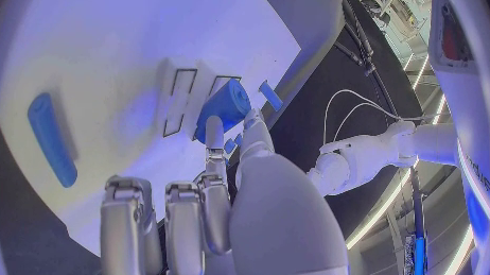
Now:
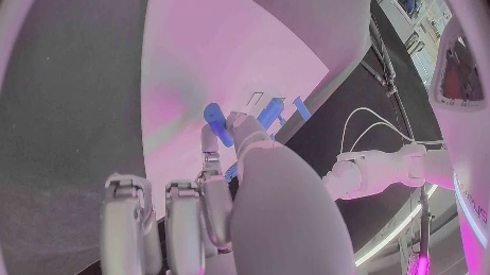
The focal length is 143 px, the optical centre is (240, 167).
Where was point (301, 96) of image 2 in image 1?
[269, 81]
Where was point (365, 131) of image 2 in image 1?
[348, 114]
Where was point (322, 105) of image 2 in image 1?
[298, 94]
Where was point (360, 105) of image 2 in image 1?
[339, 88]
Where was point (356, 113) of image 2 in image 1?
[337, 96]
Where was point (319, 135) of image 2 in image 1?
[297, 126]
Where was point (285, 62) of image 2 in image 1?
[233, 25]
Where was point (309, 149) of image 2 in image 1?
[287, 142]
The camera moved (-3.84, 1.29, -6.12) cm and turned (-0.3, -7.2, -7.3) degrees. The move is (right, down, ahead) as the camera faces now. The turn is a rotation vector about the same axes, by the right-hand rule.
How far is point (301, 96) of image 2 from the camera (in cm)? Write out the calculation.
Match in image 1: (269, 81)
Lens distortion: too large to triangulate
Depth ≈ 29.1 cm
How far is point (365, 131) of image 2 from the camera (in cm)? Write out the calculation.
Match in image 1: (348, 114)
Lens distortion: too large to triangulate
Depth ≈ 52.4 cm
